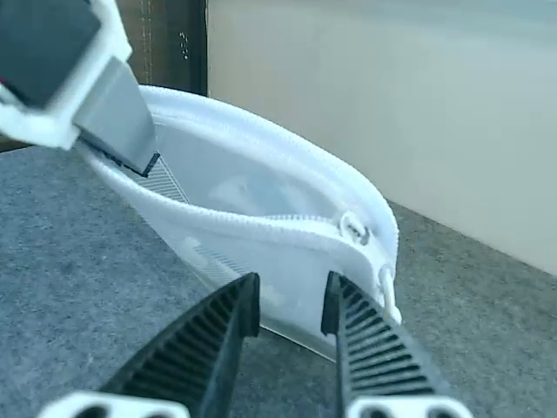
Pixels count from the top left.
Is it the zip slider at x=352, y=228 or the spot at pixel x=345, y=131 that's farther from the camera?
The spot at pixel x=345, y=131.

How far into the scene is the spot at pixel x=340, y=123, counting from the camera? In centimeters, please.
51.7 cm.

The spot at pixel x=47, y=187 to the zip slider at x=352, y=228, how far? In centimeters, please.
41.7 cm.

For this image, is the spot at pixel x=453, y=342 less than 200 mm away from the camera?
No.

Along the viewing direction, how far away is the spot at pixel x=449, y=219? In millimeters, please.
455 mm.

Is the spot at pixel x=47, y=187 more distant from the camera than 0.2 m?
Yes.

